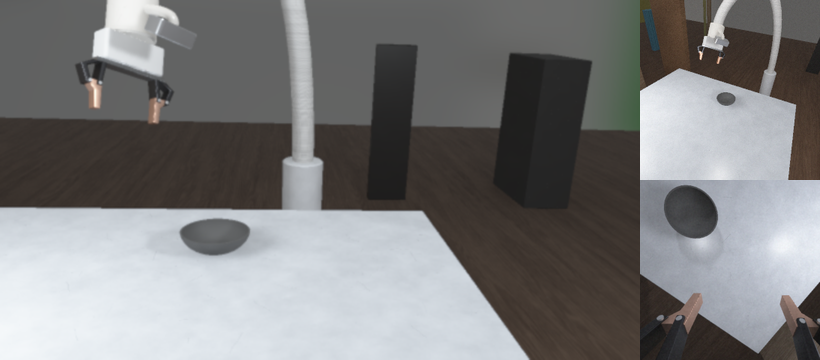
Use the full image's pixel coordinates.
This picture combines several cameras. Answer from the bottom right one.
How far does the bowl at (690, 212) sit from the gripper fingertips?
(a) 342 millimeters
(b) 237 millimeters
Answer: (b)
